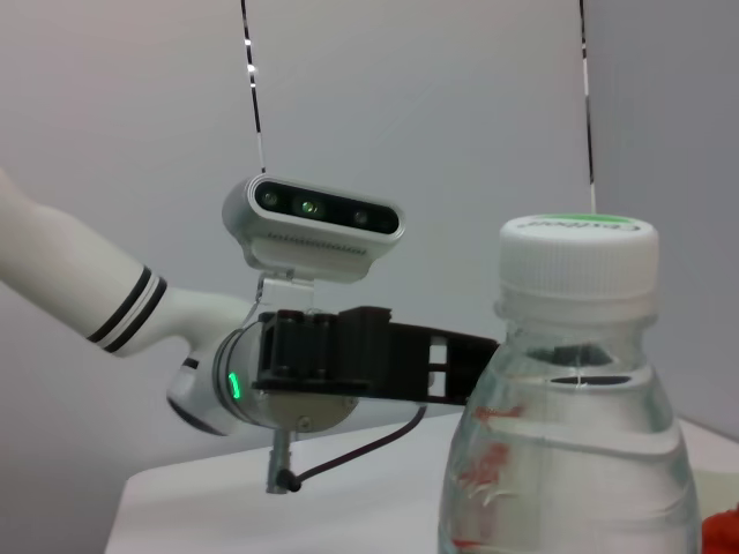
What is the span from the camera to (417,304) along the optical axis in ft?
2.813

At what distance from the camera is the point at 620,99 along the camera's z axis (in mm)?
795

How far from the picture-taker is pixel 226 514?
642mm

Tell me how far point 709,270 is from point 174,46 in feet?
1.988

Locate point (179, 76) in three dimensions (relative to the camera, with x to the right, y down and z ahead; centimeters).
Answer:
(-21.8, -22.3, 77.6)

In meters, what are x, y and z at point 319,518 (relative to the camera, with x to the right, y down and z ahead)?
(-0.051, 0.210, 0.613)

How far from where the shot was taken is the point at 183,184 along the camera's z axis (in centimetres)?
78.8

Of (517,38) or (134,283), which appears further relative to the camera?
(517,38)

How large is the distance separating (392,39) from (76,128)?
0.364 m

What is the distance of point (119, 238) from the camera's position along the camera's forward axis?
2.545ft

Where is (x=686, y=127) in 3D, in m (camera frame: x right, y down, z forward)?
(0.306, -0.150, 0.699)

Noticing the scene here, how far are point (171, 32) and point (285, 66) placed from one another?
0.416 feet

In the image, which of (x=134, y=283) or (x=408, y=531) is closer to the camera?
(x=134, y=283)

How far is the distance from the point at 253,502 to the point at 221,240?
0.300 meters

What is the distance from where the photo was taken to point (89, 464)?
0.770 meters

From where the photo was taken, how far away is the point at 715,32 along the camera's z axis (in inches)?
25.31

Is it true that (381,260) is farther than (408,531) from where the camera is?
Yes

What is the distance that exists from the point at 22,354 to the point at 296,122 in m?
0.387

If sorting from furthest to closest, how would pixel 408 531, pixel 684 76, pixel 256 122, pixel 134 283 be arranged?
1. pixel 256 122
2. pixel 684 76
3. pixel 408 531
4. pixel 134 283

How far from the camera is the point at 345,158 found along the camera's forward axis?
2.697 feet

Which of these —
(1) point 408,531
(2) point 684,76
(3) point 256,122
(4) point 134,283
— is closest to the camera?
(4) point 134,283

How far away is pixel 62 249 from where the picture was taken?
38.9 centimetres

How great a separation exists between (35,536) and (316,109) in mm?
565
